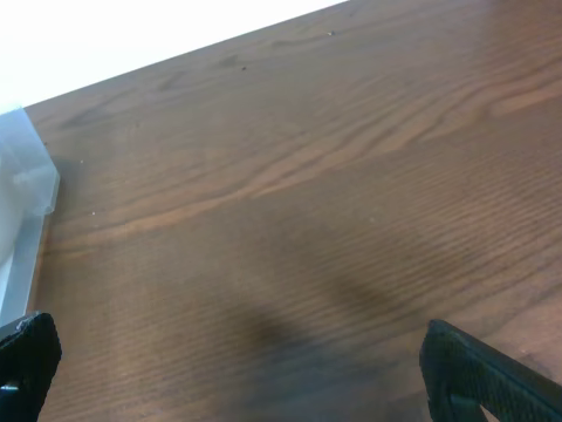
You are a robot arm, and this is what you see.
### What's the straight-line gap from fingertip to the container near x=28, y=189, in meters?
0.338

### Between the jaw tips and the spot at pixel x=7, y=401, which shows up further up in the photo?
the jaw tips

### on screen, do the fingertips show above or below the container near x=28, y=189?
below

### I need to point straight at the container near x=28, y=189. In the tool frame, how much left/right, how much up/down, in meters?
left by 0.199 / down by 0.062

